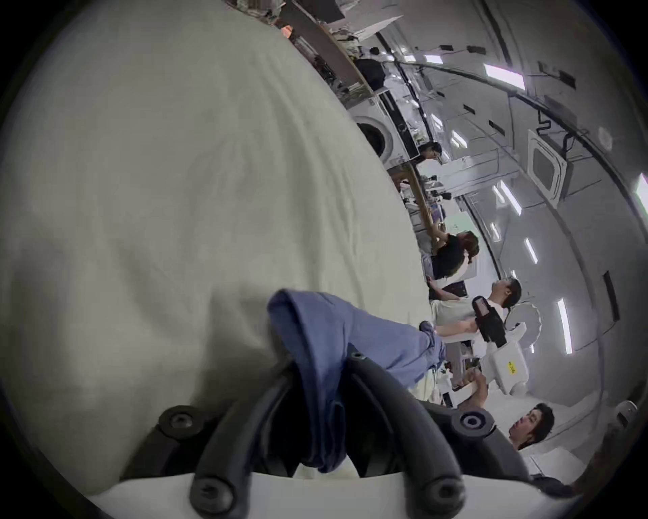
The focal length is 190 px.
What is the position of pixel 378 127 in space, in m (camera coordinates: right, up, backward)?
(0.373, 0.921, -1.099)

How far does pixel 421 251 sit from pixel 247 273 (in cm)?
206.5

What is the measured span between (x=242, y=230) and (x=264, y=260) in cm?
2.5

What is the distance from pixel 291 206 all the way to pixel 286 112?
5.93 inches

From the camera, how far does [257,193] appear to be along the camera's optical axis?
133 mm

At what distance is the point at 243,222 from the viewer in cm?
11.7

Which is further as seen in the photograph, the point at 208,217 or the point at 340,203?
the point at 340,203

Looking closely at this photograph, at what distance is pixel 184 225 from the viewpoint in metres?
0.082

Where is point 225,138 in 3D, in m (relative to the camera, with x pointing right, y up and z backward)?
(-0.074, 0.091, -0.113)

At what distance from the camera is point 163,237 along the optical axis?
0.071 metres

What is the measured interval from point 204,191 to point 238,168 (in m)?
0.037

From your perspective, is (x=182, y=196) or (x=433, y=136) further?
(x=433, y=136)

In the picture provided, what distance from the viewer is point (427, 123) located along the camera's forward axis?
5.871m

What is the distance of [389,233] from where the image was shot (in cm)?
48.7

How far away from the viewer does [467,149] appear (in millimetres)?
5067

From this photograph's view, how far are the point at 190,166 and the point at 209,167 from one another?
13 mm

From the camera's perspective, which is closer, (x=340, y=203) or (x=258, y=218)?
(x=258, y=218)

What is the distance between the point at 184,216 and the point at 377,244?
0.326 m

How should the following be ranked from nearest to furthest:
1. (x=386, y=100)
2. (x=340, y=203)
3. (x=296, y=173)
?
(x=296, y=173)
(x=340, y=203)
(x=386, y=100)

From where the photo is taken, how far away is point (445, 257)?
163.0cm

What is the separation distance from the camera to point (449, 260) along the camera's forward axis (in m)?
1.603

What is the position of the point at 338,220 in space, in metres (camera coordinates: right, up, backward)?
(0.017, 0.048, -0.231)

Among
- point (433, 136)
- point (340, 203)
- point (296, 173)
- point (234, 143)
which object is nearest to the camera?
point (234, 143)
